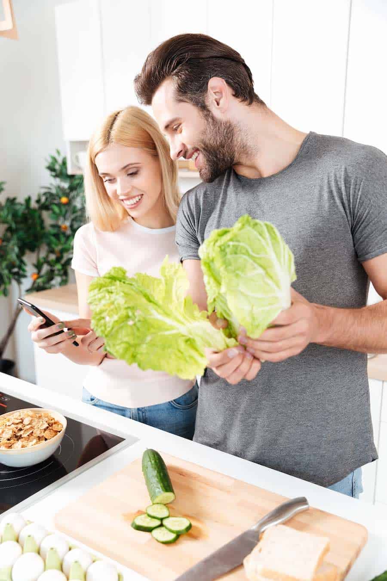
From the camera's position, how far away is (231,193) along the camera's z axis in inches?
51.2

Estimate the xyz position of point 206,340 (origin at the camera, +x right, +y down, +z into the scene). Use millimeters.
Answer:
(21, 84, 863)

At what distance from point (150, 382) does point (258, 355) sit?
0.76 meters

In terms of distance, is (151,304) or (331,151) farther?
(331,151)

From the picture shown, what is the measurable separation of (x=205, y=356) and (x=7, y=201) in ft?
9.87

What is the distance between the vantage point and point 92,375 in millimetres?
1710

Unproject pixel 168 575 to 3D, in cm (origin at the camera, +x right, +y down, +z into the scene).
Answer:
(-4, 46, 83)

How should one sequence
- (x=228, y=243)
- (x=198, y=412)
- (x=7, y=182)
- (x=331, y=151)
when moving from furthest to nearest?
(x=7, y=182), (x=198, y=412), (x=331, y=151), (x=228, y=243)

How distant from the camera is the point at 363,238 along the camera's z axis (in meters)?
1.13

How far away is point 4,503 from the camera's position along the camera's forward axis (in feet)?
3.44

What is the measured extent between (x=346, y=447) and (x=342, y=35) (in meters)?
1.60

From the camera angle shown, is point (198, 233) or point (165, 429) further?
point (165, 429)

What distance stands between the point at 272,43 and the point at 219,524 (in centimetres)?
195

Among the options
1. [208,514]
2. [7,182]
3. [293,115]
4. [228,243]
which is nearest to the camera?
[228,243]

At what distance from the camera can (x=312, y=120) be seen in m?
2.18

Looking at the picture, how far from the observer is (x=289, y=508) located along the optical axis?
3.04 ft

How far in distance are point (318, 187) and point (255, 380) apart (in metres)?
0.49

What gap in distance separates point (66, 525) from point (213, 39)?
44.5 inches

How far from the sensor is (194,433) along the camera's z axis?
1.61 metres

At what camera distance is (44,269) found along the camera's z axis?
3881mm

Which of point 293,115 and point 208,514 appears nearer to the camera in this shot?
point 208,514

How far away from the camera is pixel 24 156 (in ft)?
12.2

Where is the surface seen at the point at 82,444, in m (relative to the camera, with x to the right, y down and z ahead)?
(-0.27, 0.38, 1.26)
